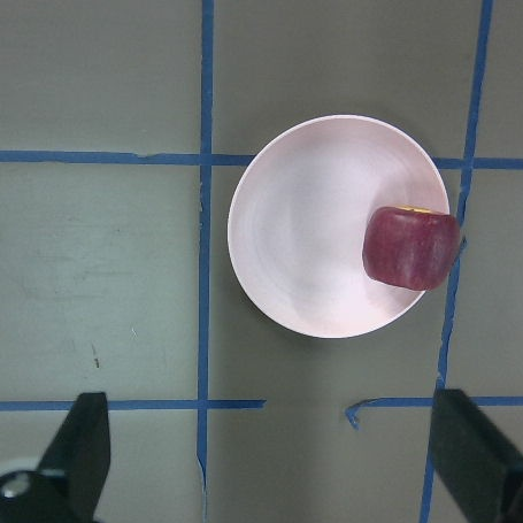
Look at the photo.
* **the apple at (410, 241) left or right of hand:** right
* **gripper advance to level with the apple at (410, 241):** 0.279 meters
